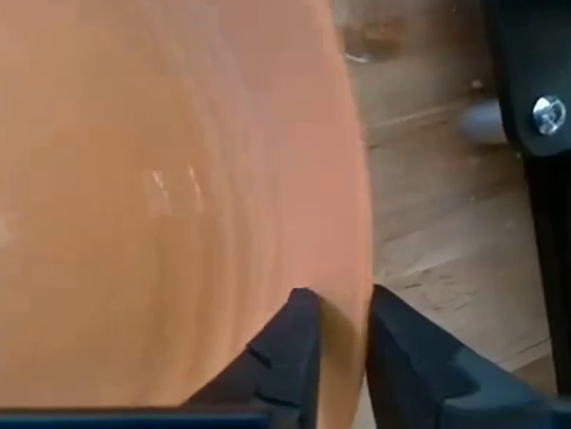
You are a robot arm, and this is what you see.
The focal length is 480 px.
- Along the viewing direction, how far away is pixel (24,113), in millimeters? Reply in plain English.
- Pixel (24,113) has a depth from the camera of 106 millimeters.
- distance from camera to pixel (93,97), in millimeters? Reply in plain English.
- Pixel (93,97) sits 110 millimeters from the camera.
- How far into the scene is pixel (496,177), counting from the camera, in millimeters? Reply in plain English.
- Relative to the camera, pixel (496,177) sits at a depth of 150 millimeters.
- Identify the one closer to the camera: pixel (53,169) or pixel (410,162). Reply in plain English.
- Of pixel (53,169) and pixel (410,162), the one in front from the camera's view is pixel (53,169).
